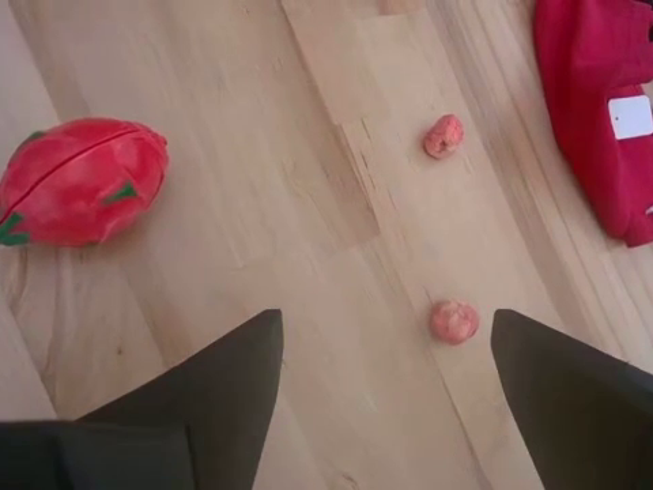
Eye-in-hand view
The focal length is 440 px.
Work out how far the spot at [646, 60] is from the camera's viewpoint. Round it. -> approximately 31 cm
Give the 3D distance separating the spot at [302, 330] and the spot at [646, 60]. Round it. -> approximately 31 cm
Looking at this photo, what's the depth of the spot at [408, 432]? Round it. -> approximately 25 cm
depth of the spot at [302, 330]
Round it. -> approximately 24 cm
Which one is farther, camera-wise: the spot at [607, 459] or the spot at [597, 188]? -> the spot at [597, 188]
